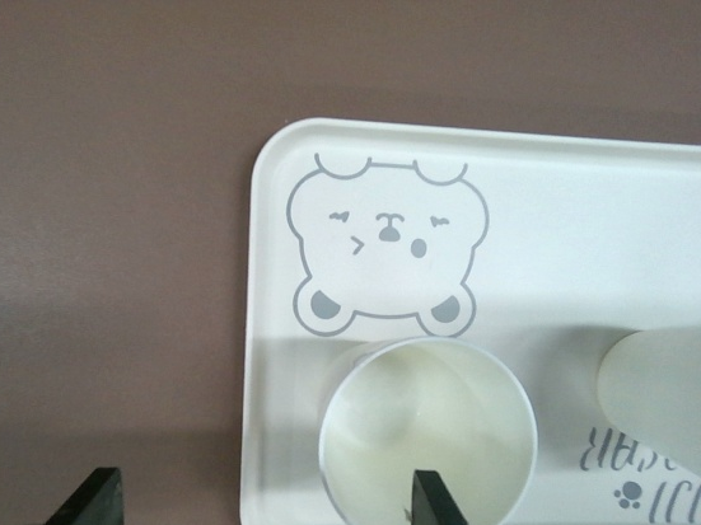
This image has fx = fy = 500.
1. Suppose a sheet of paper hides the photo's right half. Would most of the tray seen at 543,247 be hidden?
Yes
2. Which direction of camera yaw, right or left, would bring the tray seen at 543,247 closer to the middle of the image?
Right
